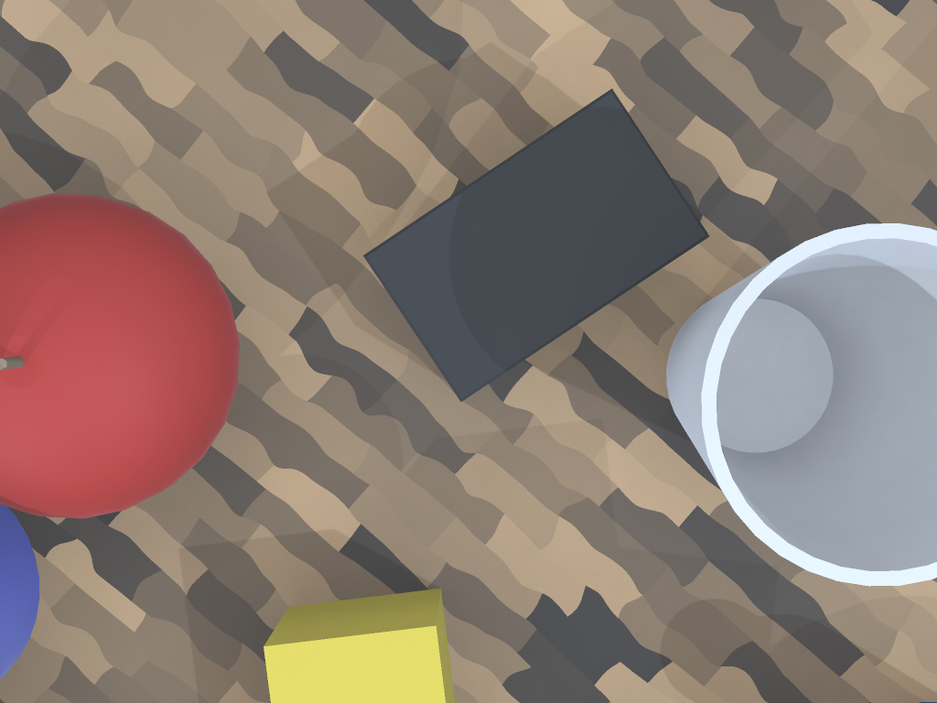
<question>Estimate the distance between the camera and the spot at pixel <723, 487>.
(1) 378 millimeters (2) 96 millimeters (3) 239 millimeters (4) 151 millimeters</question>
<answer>(3) 239 millimeters</answer>
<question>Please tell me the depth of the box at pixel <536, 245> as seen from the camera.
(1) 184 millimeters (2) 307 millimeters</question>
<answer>(2) 307 millimeters</answer>
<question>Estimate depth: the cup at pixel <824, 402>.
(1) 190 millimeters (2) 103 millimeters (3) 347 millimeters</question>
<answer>(3) 347 millimeters</answer>
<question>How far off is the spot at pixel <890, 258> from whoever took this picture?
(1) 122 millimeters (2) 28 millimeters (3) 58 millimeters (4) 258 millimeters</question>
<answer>(4) 258 millimeters</answer>
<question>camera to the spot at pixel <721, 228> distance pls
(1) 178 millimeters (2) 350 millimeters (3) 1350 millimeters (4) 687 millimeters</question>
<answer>(2) 350 millimeters</answer>
